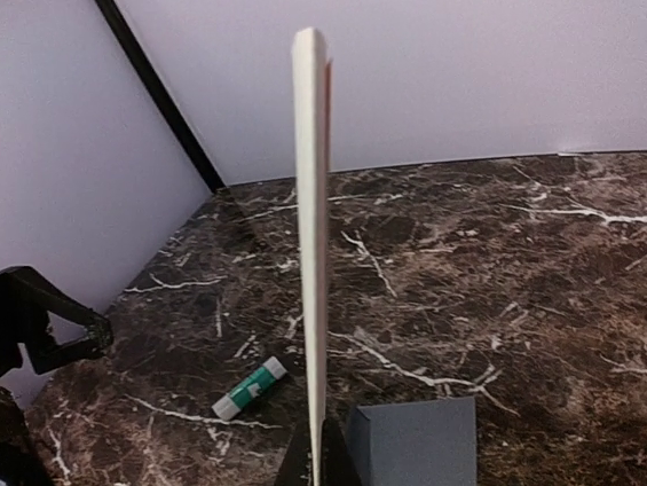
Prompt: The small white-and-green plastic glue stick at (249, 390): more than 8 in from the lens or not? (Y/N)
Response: Y

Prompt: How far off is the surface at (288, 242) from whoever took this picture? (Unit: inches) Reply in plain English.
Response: Roughly 24.3 in from the viewpoint.

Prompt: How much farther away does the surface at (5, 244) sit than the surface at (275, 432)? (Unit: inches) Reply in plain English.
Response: Roughly 8.7 in.

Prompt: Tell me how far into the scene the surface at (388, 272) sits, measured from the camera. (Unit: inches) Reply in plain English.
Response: The depth is 18.5 in.

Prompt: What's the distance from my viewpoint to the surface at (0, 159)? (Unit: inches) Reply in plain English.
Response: I'd estimate 22.1 in.

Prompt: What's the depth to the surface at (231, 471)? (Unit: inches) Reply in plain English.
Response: That's 13.2 in.

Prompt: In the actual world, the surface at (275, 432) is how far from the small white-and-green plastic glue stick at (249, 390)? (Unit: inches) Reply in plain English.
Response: Just about 2.2 in.

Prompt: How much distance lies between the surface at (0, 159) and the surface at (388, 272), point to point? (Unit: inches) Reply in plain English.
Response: Around 28.6 in.

